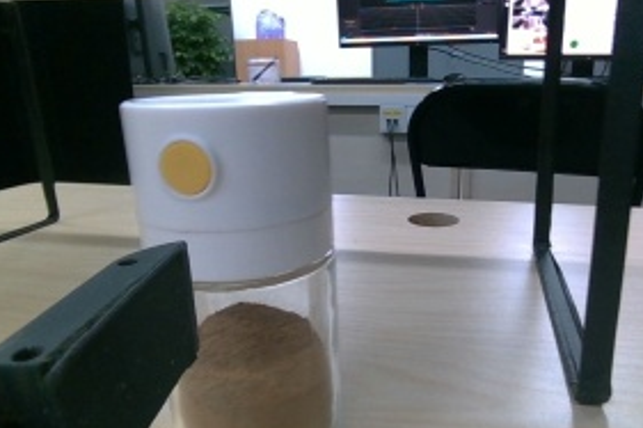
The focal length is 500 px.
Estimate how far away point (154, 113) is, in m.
0.127
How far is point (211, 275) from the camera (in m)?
0.138
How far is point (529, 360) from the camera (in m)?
0.247
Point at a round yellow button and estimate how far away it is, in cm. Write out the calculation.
Position in the image: (184, 161)
Endpoints: (186, 140), (186, 195)
Span in the image = 195 - 140 = 55 px
Physical span ~ 1.4 cm
Depth = focal length * physical span / span in the image = 500 * 1.4 / 55 = 12.7 cm
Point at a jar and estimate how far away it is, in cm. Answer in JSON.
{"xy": [227, 152], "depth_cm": 12.7}
